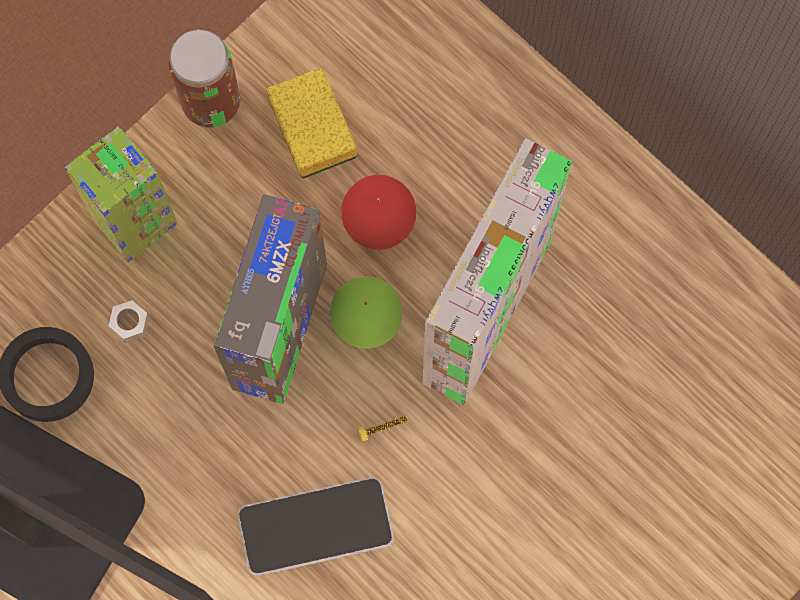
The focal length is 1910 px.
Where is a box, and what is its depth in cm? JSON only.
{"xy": [122, 193], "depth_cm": 197.0}
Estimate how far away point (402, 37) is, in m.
2.213
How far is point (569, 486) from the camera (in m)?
2.081
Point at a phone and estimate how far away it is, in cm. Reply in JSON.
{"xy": [315, 526], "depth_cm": 206.3}
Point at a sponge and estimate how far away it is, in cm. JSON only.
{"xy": [312, 123], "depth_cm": 215.0}
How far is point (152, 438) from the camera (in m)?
2.096
